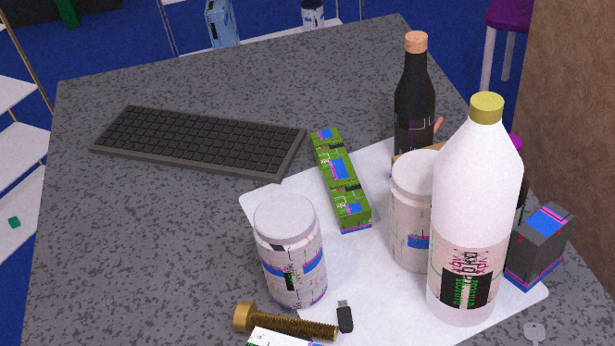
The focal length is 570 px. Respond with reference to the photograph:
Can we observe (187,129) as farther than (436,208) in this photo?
Yes

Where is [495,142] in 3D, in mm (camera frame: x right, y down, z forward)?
(174, -29, 517)

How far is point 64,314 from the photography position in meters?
0.778

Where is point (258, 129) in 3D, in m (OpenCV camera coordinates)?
(-0.083, -0.075, 0.993)

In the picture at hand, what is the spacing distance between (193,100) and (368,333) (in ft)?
1.995

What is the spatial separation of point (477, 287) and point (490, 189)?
154 millimetres

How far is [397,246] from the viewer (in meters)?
0.738

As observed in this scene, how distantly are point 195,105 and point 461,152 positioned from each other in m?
0.679

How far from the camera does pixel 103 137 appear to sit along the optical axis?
102.6 cm

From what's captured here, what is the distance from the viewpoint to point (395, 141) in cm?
86.4

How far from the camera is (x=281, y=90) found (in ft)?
3.627

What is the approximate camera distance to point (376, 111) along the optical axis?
1.026 metres

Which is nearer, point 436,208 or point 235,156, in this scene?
point 436,208

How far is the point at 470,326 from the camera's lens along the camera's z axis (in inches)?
26.98

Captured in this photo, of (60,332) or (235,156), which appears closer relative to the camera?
(60,332)

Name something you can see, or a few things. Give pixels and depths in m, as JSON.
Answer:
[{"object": "key", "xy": [534, 335], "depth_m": 0.667}, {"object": "bolt", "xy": [282, 324], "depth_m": 0.692}, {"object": "jar", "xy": [291, 250], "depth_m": 0.650}]

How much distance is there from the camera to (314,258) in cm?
68.1

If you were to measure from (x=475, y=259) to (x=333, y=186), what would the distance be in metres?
0.290
